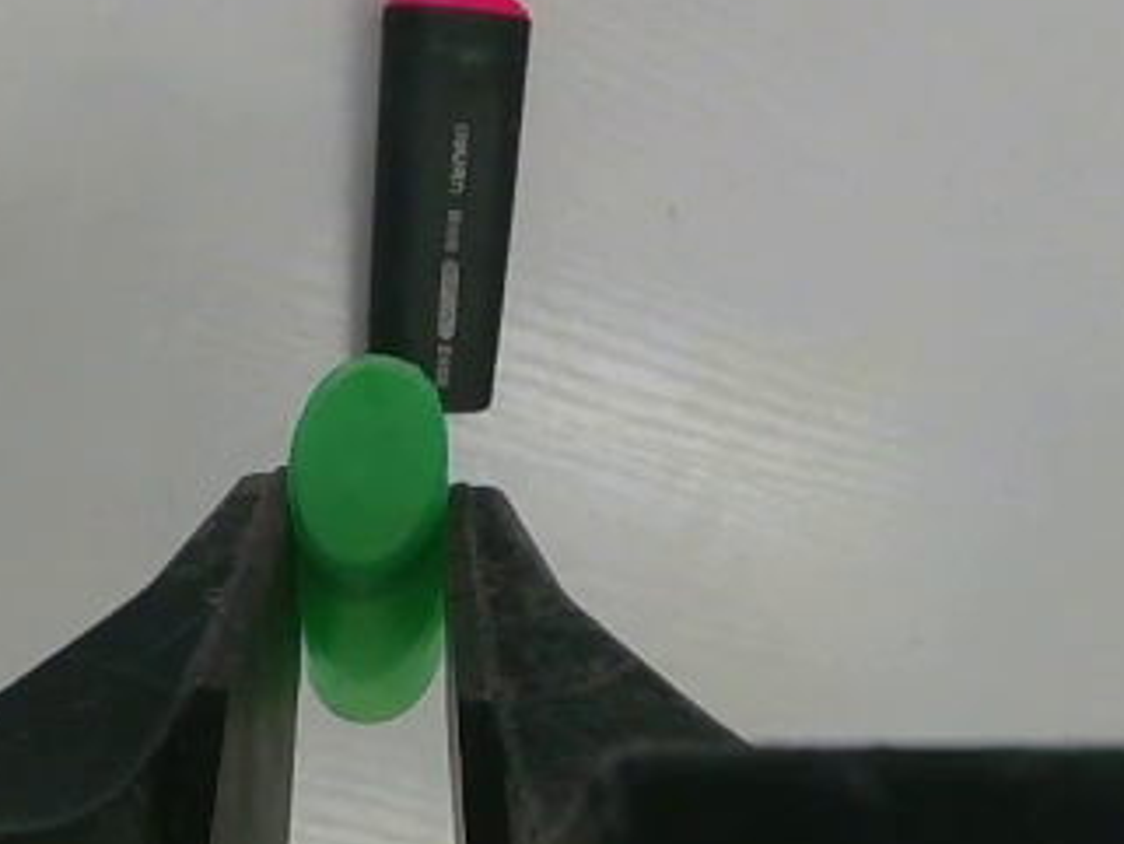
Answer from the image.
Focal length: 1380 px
Give me the longest visible dimension of the green cap.
Options: 3.7 centimetres | 9.9 centimetres | 6.0 centimetres | 16.4 centimetres
-> 3.7 centimetres
Distance of the green cap from the lens?
Options: 8.3 centimetres | 21.4 centimetres | 13.3 centimetres
-> 13.3 centimetres
Please work out how wide the green cap is.
Options: 2.6 centimetres | 5.1 centimetres | 1.3 centimetres
-> 1.3 centimetres
